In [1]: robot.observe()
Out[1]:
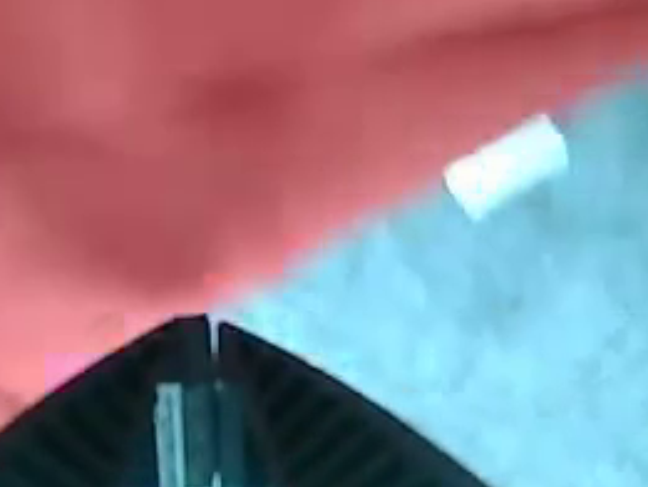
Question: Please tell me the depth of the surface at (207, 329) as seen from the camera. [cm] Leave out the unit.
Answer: 13.0

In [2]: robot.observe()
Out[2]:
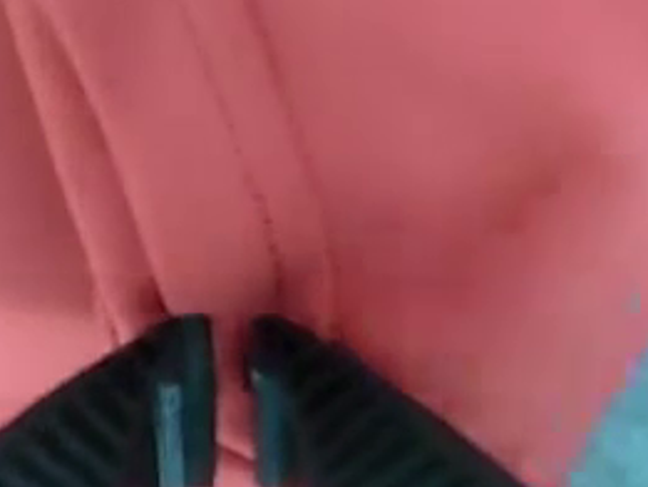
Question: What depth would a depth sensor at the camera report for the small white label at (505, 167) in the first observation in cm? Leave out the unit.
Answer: 14.5

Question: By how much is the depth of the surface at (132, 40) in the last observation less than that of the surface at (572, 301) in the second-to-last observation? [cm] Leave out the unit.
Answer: 5.2

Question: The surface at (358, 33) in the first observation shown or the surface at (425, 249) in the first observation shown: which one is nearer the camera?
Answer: surface at (358, 33) in the first observation shown

